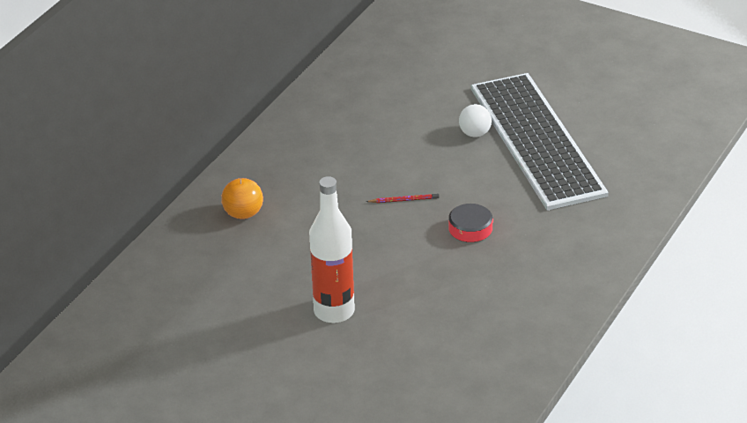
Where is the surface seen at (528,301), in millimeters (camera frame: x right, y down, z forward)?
(288, 168, 3701)

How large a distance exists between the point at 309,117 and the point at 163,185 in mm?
354

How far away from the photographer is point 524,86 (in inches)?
165.71

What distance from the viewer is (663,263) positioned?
204.52 inches

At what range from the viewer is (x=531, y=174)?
13.040ft

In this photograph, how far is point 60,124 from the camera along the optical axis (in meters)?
3.627

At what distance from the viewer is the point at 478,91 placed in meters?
4.201

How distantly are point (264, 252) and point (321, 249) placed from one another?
0.291 m

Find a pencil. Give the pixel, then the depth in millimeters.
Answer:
[404, 198], 3936 millimeters

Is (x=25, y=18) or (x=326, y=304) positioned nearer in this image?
(x=326, y=304)

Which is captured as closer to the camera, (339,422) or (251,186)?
(339,422)

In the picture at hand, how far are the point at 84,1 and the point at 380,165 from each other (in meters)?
0.758

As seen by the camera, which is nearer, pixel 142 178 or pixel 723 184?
pixel 142 178

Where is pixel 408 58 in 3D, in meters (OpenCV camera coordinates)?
(0.076, -0.332, 4.325)

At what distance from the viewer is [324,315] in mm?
3664

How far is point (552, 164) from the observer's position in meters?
3.995

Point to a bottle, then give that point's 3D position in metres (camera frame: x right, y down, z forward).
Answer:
(331,258), at (-0.075, 0.085, 3.571)

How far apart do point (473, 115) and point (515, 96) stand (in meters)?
0.161

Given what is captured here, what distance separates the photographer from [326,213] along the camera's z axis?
3.535 metres
